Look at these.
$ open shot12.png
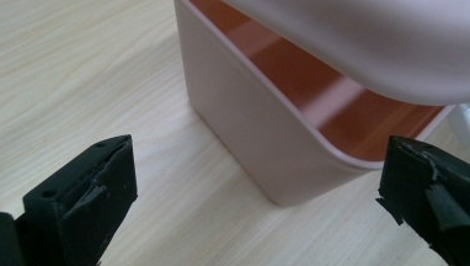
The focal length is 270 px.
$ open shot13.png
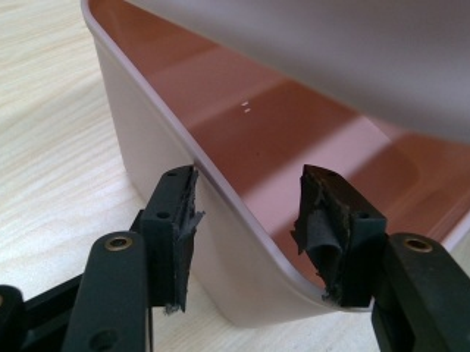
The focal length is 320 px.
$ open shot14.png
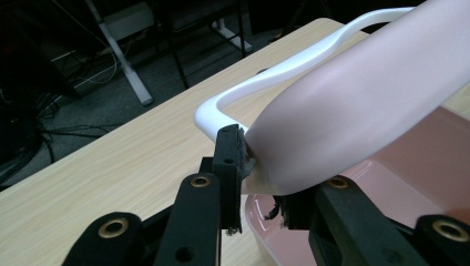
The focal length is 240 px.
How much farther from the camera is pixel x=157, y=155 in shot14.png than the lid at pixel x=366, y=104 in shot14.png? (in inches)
13.3
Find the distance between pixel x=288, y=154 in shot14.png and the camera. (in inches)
3.0
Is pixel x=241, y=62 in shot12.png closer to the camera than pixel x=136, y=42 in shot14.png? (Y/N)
Y
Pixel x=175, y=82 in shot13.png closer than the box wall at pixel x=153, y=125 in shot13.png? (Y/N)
N
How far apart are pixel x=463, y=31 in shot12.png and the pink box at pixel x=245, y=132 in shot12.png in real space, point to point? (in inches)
4.7
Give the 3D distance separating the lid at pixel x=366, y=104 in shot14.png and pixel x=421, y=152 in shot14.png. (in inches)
10.8
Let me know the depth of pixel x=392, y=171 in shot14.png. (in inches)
12.7
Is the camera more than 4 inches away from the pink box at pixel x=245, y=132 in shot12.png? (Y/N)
Y
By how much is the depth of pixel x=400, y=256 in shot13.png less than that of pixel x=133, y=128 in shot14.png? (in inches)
15.2
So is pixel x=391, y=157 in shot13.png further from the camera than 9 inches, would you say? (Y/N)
Y
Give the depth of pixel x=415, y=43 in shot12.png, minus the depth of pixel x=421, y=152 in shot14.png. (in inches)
-7.7
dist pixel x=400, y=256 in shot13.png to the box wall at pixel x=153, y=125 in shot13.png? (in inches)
3.0
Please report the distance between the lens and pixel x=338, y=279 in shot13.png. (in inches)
3.0
